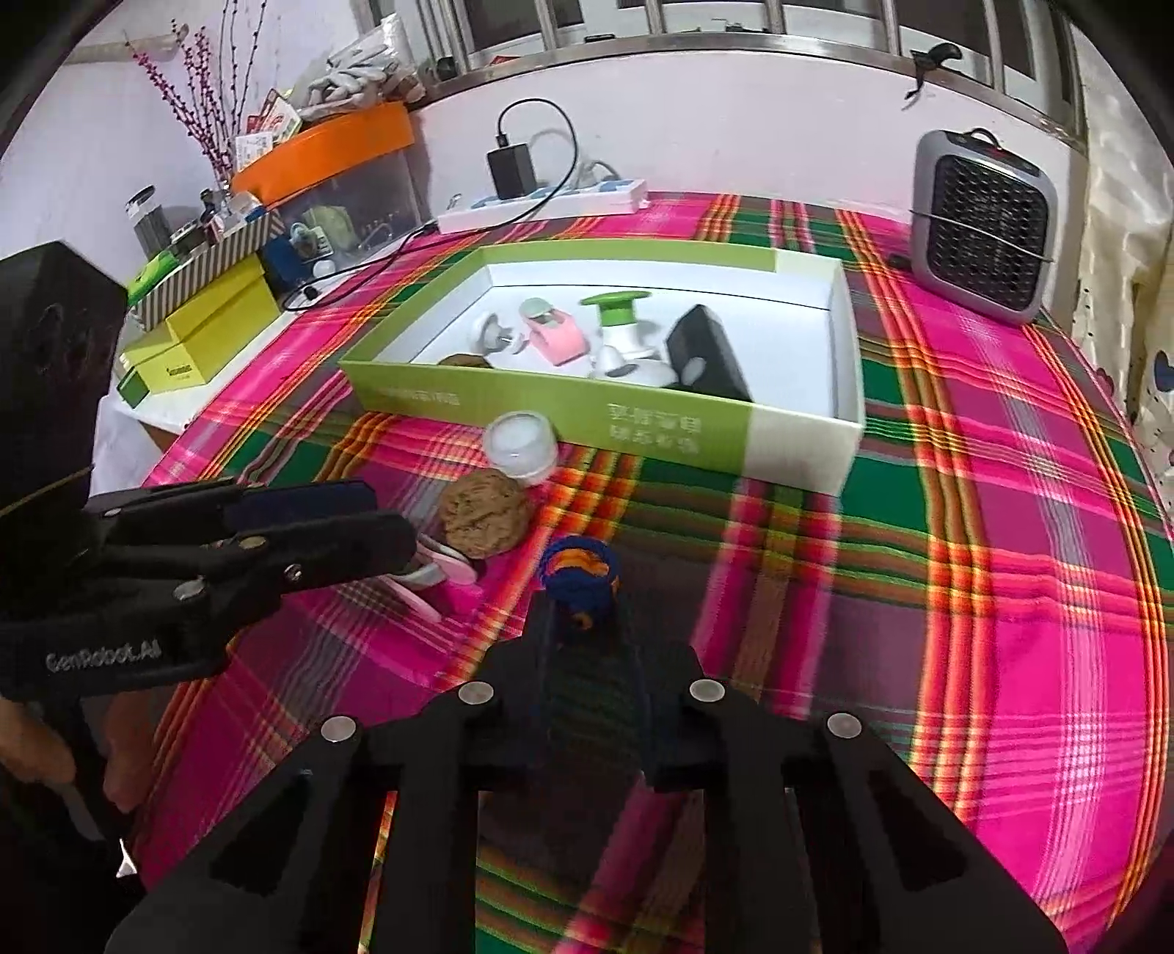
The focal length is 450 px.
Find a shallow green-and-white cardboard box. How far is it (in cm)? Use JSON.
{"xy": [780, 306], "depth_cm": 23.3}
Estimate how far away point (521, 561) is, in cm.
15.3
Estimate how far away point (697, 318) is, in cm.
18.6
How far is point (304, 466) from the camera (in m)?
0.214
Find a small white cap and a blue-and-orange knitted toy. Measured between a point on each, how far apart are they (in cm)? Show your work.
Small white cap: at (519, 442), depth ≈ 16.5 cm
Blue-and-orange knitted toy: at (580, 568), depth ≈ 13.2 cm
Offset across the image ≈ 4.7 cm
Depth offset = 16.5 - 13.2 = 3.3 cm
Distance = √(offset across the image² + depth offset²) = √(4.7² + 3.3²) = 5.7 cm
